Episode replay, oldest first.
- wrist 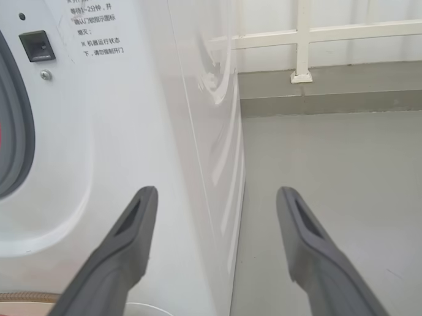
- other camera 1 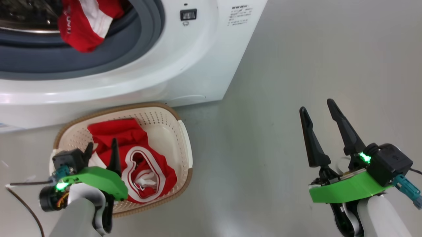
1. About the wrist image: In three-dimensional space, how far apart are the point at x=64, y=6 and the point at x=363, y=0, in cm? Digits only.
118.0
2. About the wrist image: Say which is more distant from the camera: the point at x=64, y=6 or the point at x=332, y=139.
point at x=332, y=139
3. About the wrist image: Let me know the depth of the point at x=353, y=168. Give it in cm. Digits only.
81.7
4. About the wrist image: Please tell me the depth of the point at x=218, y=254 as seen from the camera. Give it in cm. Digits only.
40.6
